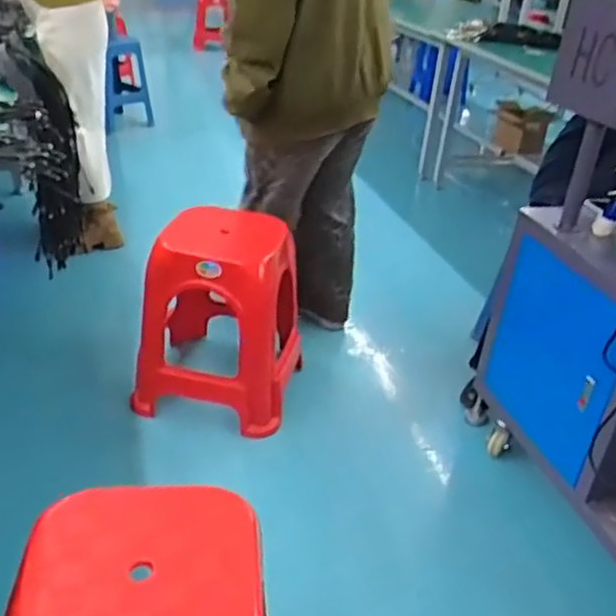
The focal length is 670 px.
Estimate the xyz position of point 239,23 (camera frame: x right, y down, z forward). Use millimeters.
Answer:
(-166, -696, 1677)

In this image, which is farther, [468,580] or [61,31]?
[61,31]

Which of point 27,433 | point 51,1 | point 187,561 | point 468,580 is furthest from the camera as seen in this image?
point 51,1

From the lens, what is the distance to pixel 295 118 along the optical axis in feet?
6.126

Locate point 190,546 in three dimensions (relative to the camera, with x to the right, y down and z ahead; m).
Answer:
(-0.154, 0.313, 0.879)

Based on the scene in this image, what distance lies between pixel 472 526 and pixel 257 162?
122.4 centimetres

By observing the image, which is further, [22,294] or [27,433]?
[22,294]

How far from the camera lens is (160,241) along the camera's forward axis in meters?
1.746

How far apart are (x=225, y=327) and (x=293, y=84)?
778 mm

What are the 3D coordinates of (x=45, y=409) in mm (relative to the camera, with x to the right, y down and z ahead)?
(-718, 279, 1867)

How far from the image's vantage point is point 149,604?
80.4 cm

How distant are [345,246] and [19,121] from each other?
3.536 ft

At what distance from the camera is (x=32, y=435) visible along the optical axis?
1800 millimetres

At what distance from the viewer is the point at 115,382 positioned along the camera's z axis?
6.674ft

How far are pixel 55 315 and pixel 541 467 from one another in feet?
4.775

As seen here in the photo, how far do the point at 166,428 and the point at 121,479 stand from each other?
194 millimetres

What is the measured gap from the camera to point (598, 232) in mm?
1569

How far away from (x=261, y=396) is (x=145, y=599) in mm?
999

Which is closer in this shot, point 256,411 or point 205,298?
point 256,411

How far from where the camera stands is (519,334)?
5.376 feet

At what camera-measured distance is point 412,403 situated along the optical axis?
2144mm

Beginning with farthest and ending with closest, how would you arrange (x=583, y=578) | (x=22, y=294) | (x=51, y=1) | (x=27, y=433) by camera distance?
(x=51, y=1), (x=22, y=294), (x=27, y=433), (x=583, y=578)

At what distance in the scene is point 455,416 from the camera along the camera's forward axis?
203.1cm
